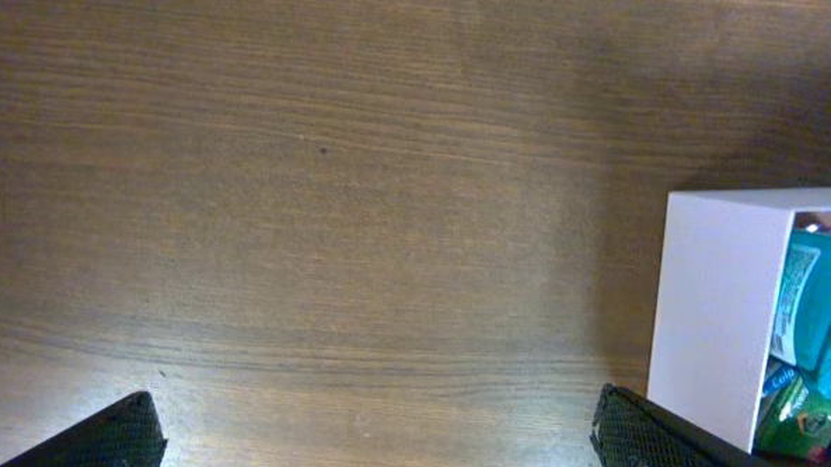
Is the green-and-white Dettol soap pack left or right of the gripper, and by how much?
A) left: 19.6 cm
B) right: 19.6 cm
B
If the gripper moves 20 cm in the direction it points, is it still short of the green-and-white Dettol soap pack, or not?
A) Yes
B) No
B
